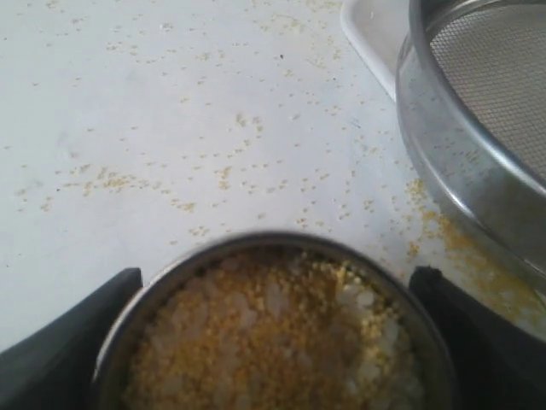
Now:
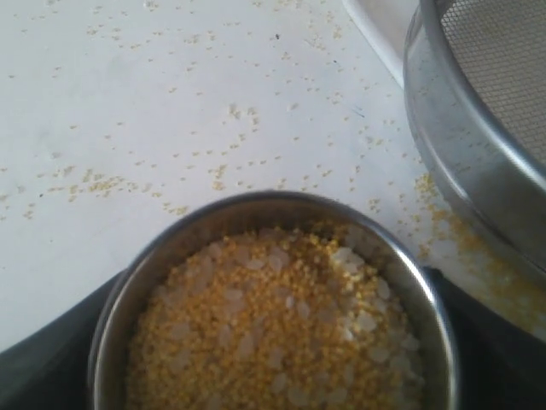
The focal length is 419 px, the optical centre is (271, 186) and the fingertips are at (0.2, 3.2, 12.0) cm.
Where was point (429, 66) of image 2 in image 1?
[419, 82]
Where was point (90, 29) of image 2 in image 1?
[109, 45]
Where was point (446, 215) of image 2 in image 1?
[435, 216]
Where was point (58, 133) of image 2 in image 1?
[76, 135]
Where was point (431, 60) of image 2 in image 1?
[420, 77]
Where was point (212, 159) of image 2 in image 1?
[219, 161]
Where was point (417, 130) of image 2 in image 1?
[409, 140]
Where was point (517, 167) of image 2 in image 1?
[505, 169]
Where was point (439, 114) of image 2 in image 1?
[429, 125]
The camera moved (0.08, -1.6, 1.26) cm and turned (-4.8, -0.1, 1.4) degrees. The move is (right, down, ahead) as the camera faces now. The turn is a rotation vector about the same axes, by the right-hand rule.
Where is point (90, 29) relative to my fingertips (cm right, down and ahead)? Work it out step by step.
In image 1: (109, 45)
Lens distortion: small
Corrected for the turn = (109, 45) rotated by (4.8, 0.1, -1.4) degrees = (101, 9)
Shift in y = 9 − 29 = -20 px
Pixels from centre = 9 − 186 = -177 px
Depth = (focal length × move down − pixels from centre × move ahead) ÷ shift = (419 × (-1.6) − (-177) × 1.26) ÷ (-20) = (-670.4 − (-223.02)) ÷ (-20) = -447.38 ÷ (-20) = 22.4 cm
Right of the camera = (x − centre x) × depth ÷ focal length = (90 − 271) × 22.4 ÷ 419 = -9.7 cm
Down from the camera = (y − centre y) × depth ÷ focal length = (29 − 186) × 22.4 ÷ 419 = -8.4 cm
From the fingertips = (right, down, depth) − fingertips = (-9.7, -8.4, 22.4) − (0.2, 3.2, 12.0) = (-9.9, -11.6, 10.4) cm
Between the fingers? no
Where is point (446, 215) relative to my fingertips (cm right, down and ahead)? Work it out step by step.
In image 1: (435, 216)
Lens distortion: small
Corrected for the turn = (435, 216) rotated by (4.8, 0.1, -1.4) degrees = (436, 177)
Shift in y = 177 − 215 = -38 px
Pixels from centre = 177 − 186 = -9 px
Depth = (focal length × move down − pixels from centre × move ahead) ÷ shift = (419 × (-1.6) − (-9) × 1.26) ÷ (-38) = (-670.4 − (-11.34)) ÷ (-38) = -659.06 ÷ (-38) = 17.3 cm
Right of the camera = (x − centre x) × depth ÷ focal length = (446 − 271) × 17.3 ÷ 419 = 7.2 cm
Down from the camera = (y − centre y) × depth ÷ focal length = (215 − 186) × 17.3 ÷ 419 = 1.2 cm
From the fingertips = (right, down, depth) − fingertips = (7.2, 1.2, 17.3) − (0.2, 3.2, 12.0) = (7.0, -2.0, 5.3) cm
Between the fingers? no
